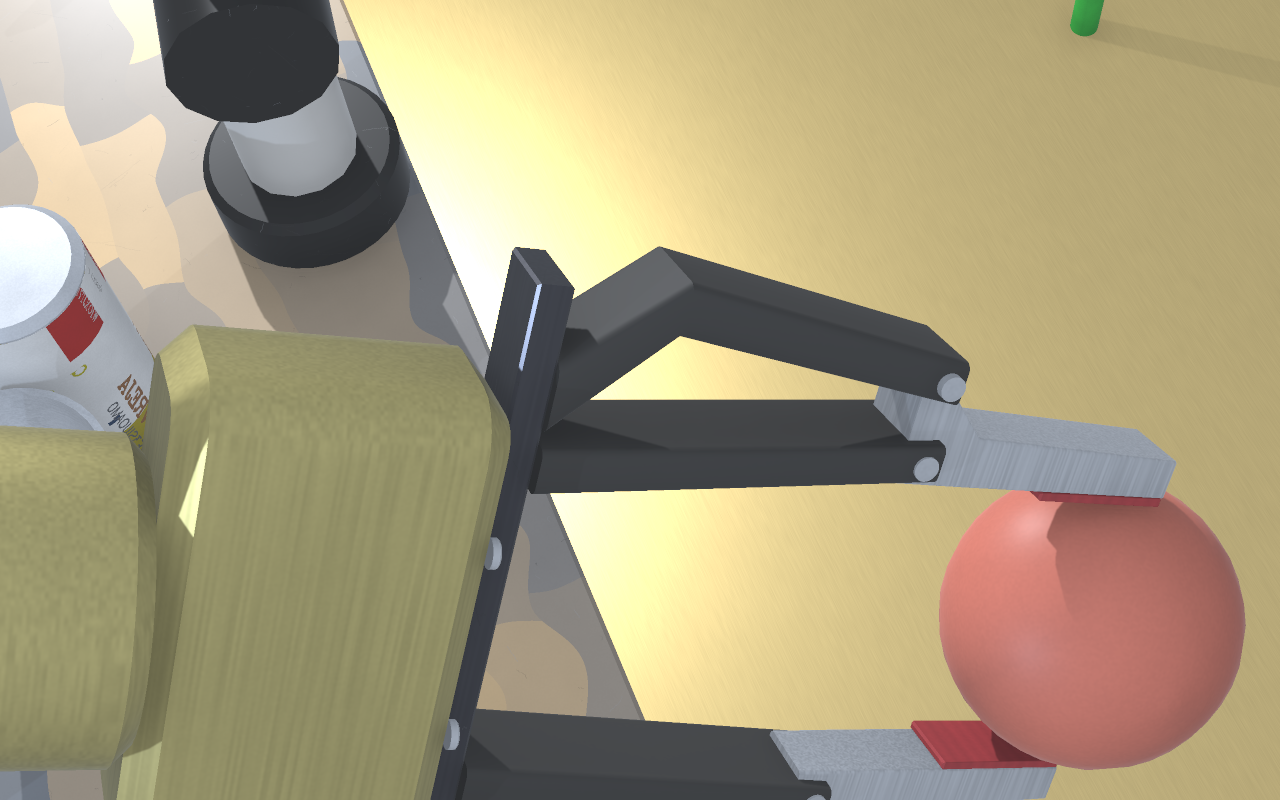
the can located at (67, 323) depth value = 28.0 inches
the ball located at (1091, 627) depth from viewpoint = 12.5 inches
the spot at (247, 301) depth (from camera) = 33.1 inches
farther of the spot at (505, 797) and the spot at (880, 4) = The spot at (880, 4)
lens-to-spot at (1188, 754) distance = 58.0 inches
